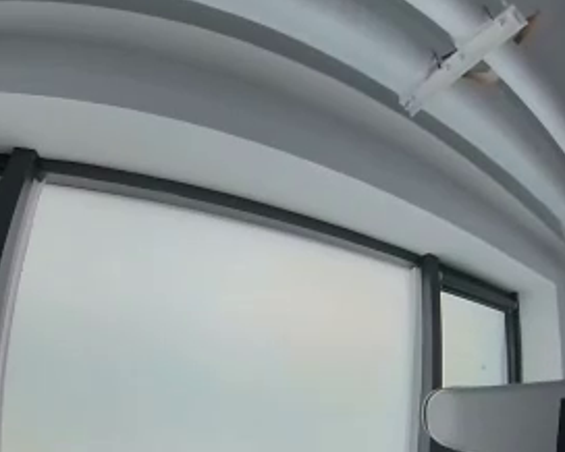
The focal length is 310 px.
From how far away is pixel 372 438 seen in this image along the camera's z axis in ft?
3.406

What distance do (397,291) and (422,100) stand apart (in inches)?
31.80

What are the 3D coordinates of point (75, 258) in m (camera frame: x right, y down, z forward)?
(-0.623, 0.065, 0.848)

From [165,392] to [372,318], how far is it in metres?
0.874

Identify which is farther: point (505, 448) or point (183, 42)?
point (183, 42)

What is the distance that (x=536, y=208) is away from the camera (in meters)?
1.374

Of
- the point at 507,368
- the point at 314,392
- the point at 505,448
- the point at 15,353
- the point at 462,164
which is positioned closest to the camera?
the point at 505,448

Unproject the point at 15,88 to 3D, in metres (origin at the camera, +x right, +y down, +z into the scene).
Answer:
(-0.627, -0.390, 0.642)

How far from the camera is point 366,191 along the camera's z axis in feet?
3.412

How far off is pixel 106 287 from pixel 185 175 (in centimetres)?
42.5

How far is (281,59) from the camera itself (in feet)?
3.023

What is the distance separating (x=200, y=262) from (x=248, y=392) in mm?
465

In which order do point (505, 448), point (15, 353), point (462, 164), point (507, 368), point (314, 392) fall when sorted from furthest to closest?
point (507, 368) > point (462, 164) > point (314, 392) > point (15, 353) > point (505, 448)

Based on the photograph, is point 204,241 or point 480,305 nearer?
point 204,241

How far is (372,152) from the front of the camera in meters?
1.078

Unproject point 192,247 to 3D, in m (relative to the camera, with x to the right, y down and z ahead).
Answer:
(-0.299, 0.064, 1.029)

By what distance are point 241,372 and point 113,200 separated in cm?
71.2

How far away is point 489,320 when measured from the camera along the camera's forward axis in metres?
1.597

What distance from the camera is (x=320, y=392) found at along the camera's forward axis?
1017 mm

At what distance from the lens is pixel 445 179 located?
125.0 centimetres

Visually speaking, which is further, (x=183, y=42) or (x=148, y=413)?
(x=183, y=42)

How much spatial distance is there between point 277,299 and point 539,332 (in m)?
1.650

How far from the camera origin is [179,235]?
40.43 inches
